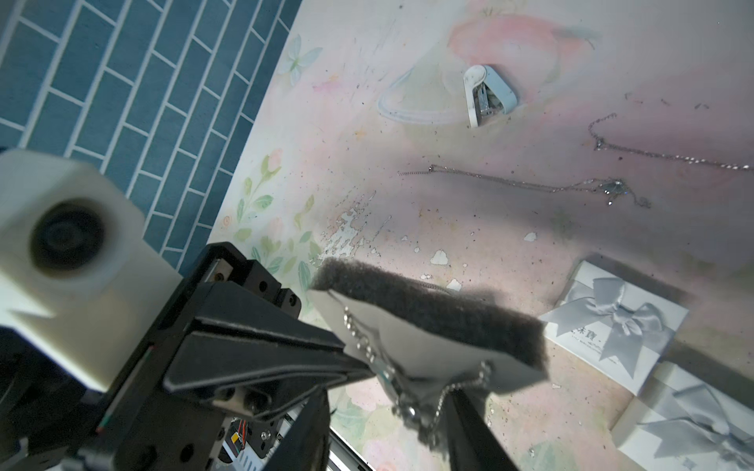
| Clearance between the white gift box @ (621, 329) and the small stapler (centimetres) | 17.8 |
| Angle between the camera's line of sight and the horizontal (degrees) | 59 |
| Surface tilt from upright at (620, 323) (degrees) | 81 |
